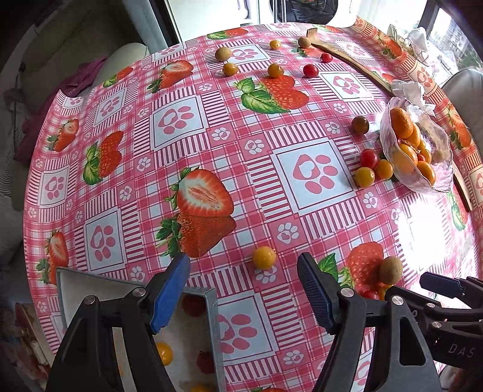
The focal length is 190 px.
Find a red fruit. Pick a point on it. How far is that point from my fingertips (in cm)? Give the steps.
Where the fingertips would meet: pixel (242, 254), depth ~ 13.1 cm
Red fruit: pixel (203, 195), depth ~ 17.9 cm
Ahead = object depth - fingertip depth = 17.9 - 13.1 = 4.8 cm
Right of the fingertips ~ -3.8 cm
Down from the fingertips ~ -4.5 cm
Distance = sqrt(ahead**2 + right**2 + down**2) = sqrt(4.8**2 + (-3.8)**2 + (-4.5)**2) = 7.6 cm
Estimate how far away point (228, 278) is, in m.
0.16
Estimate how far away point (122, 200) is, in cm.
18.7
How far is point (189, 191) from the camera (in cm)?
18.0
